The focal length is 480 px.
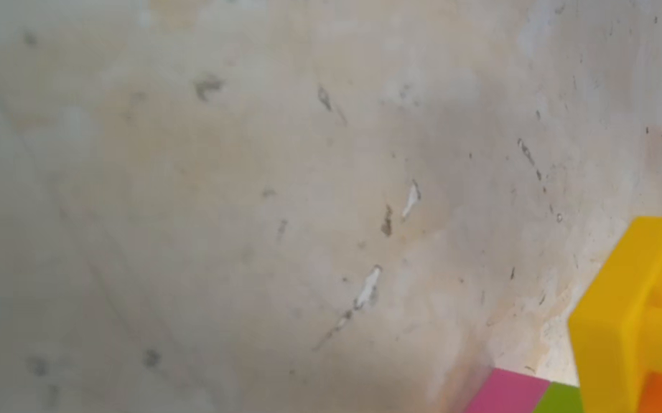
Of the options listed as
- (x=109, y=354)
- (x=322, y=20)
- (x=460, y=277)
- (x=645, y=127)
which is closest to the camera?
(x=109, y=354)

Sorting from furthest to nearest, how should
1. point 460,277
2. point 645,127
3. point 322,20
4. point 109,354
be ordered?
point 645,127 → point 460,277 → point 322,20 → point 109,354

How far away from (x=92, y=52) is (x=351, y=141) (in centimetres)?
4.0

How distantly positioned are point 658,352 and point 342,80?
7.3 centimetres

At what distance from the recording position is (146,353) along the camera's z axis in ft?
0.26

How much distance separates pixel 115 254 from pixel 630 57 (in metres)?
0.19

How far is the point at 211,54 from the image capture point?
86 millimetres

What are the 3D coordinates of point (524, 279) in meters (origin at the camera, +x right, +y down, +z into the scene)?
(0.058, 0.020, 0.139)

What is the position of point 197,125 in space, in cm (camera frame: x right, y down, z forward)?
(-1.8, -1.0, 8.4)

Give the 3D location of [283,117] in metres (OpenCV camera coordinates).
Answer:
(-0.006, -0.013, 0.092)

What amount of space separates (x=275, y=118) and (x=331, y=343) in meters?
0.04

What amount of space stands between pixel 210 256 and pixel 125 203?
1.3 centimetres

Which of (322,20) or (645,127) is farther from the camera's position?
(645,127)

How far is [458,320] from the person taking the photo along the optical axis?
0.394ft

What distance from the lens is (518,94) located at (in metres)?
0.14

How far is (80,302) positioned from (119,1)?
3.7 cm

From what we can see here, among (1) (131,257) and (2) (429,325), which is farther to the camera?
(2) (429,325)

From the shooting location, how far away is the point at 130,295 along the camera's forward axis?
0.08 m

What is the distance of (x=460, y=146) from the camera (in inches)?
4.74

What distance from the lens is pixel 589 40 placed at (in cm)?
16.0

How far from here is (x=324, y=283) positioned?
0.10 meters

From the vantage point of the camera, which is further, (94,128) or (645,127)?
(645,127)

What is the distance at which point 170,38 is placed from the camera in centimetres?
8.3
